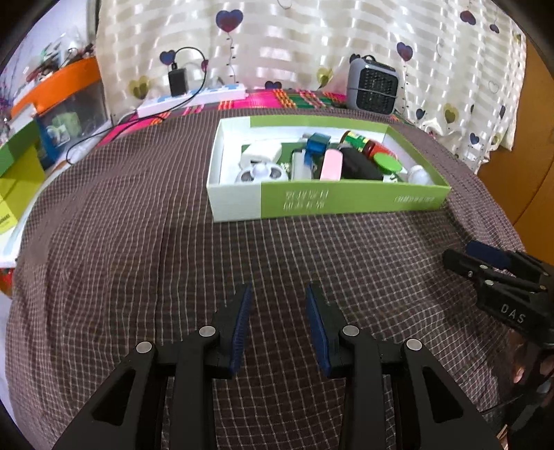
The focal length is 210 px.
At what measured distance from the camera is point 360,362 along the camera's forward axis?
0.058 m

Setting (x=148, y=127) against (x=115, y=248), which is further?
(x=148, y=127)

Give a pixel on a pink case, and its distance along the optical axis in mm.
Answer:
(331, 164), 186 mm

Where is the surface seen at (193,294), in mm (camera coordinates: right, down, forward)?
(-54, 39, 128)

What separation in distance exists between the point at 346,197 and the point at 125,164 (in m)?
0.274

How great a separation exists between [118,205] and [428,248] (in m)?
0.311

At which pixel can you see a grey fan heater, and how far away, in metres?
(372, 87), 0.325 metres

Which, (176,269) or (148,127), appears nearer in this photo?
(176,269)

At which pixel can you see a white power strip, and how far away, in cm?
[194,97], 36.8 cm

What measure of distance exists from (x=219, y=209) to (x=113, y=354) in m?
0.132

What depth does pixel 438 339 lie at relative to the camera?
0.109m

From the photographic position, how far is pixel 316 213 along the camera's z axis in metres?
0.174

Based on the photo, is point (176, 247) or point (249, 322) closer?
point (249, 322)

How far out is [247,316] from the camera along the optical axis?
9.5 centimetres

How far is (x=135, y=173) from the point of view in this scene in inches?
8.27

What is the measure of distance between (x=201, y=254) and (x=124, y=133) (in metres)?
0.369

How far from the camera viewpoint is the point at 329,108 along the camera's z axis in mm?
374

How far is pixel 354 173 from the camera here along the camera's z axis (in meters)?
0.191

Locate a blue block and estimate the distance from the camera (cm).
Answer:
(317, 144), 21.1 cm

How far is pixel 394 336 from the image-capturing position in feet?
0.369

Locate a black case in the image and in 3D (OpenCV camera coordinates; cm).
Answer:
[360, 164], at (8.1, -6.8, 18.6)

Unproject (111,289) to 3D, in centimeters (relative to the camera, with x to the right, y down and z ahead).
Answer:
(-12.3, 4.0, 12.0)
